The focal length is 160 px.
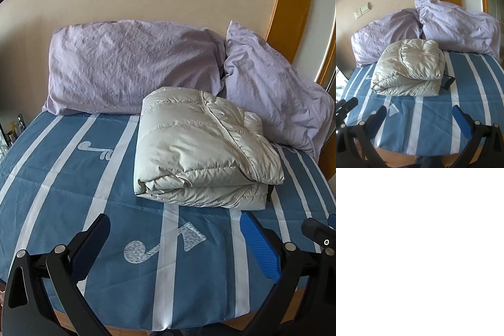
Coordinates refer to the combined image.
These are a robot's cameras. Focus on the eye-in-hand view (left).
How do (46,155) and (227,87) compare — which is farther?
(227,87)

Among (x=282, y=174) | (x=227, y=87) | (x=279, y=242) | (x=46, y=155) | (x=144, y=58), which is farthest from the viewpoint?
(x=227, y=87)

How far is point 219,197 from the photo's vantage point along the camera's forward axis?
10.64 inches

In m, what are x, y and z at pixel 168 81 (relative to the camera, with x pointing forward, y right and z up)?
(0.417, -0.001, 0.249)

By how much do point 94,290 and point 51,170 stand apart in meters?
0.27

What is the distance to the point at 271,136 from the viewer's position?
0.50 m

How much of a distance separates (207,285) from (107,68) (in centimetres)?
55.7

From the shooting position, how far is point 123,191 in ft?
0.97

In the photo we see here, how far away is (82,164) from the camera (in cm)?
32.5

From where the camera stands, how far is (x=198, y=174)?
0.23 m

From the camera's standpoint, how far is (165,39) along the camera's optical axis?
1.151 feet

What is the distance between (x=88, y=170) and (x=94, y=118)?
0.21 meters

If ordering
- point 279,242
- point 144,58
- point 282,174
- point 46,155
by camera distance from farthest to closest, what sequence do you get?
point 144,58
point 46,155
point 282,174
point 279,242

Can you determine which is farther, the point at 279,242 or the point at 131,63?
the point at 131,63

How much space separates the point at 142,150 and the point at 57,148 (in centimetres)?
25.8

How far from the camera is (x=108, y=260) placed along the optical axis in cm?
20.5

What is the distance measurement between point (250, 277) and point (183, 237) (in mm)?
145

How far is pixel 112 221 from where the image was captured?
0.25 m

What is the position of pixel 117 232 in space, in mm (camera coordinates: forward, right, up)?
(240, -83, -104)

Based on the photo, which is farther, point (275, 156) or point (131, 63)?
point (131, 63)

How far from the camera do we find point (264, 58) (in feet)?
1.19

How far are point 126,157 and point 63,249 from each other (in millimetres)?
301

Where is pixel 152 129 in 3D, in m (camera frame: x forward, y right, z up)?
(0.280, -0.027, 0.068)
